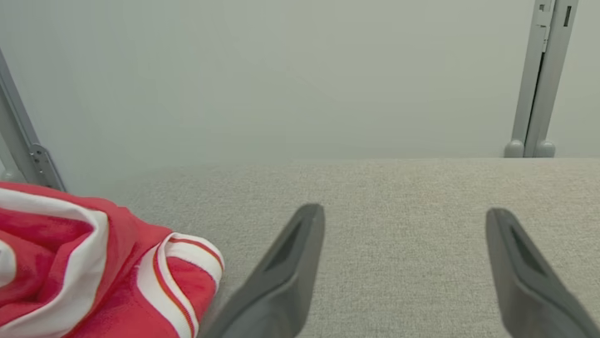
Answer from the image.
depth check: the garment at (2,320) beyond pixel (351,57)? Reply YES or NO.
NO
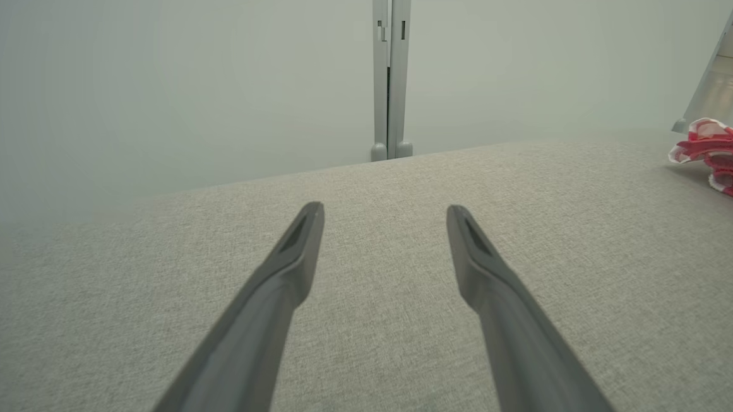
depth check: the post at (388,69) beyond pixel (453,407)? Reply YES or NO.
YES
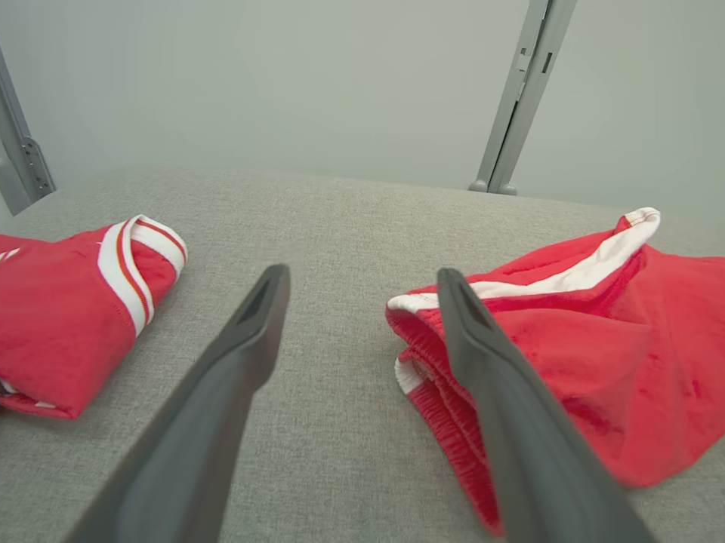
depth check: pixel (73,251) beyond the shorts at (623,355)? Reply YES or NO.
YES
